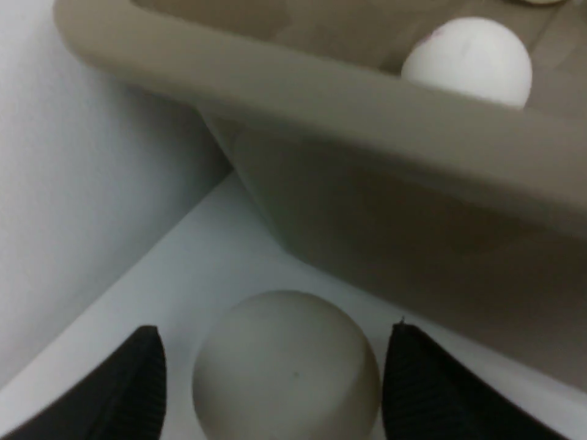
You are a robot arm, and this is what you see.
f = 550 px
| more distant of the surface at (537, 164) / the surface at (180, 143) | the surface at (180, 143) |
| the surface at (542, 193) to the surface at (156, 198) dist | 136 mm |
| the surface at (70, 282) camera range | 159 mm |
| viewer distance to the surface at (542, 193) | 62 mm |
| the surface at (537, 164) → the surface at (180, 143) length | 132 mm |
